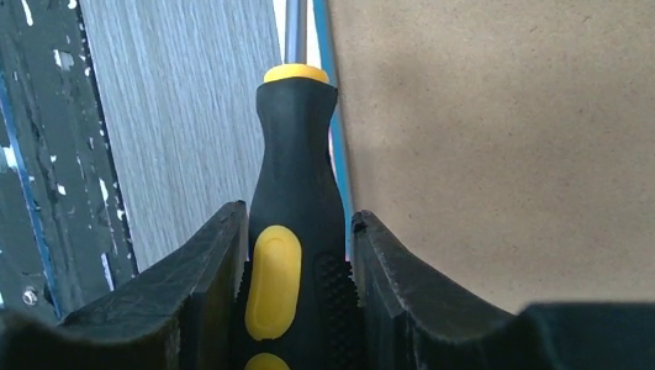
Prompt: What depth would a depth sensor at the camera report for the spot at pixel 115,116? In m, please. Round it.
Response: 0.24

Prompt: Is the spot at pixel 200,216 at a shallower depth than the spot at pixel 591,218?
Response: nope

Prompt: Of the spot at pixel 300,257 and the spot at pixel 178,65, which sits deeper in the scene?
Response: spot at pixel 178,65

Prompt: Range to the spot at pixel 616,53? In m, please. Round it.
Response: 0.15

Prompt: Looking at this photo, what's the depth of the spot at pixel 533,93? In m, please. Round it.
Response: 0.17

